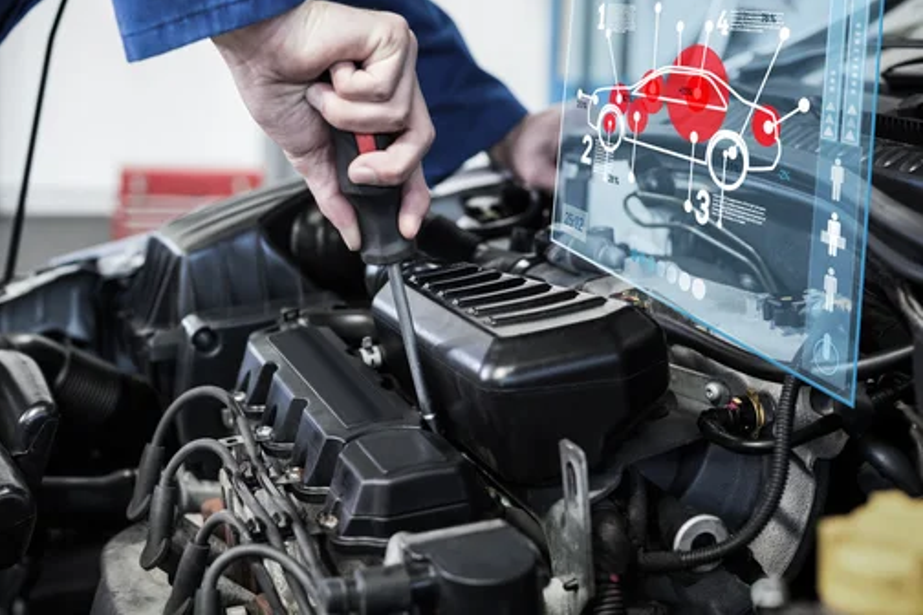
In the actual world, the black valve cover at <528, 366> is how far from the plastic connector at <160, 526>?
0.34m
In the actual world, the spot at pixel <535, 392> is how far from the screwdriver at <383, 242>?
0.20m
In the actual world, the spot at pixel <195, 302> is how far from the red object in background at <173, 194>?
2.87m
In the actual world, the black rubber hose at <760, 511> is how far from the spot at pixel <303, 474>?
0.32m
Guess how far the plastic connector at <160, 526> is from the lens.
1.29m
